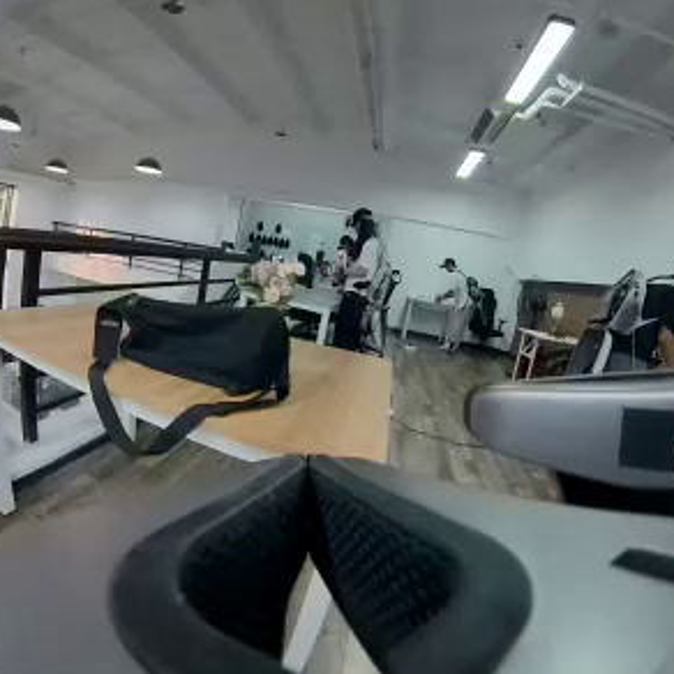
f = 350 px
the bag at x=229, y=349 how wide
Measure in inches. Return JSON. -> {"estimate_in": 17.1}
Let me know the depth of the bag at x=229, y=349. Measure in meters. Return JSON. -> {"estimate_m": 0.756}
